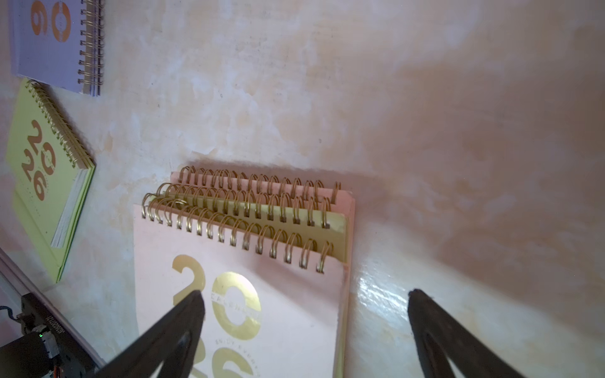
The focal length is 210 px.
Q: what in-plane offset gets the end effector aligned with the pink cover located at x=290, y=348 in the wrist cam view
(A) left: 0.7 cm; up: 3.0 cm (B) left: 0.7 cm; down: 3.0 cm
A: B
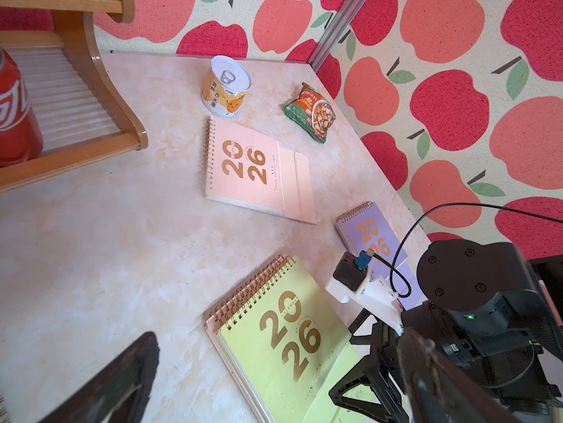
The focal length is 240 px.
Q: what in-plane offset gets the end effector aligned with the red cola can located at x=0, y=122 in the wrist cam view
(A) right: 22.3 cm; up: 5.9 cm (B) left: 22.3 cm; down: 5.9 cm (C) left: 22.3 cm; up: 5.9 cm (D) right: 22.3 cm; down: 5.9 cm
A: C
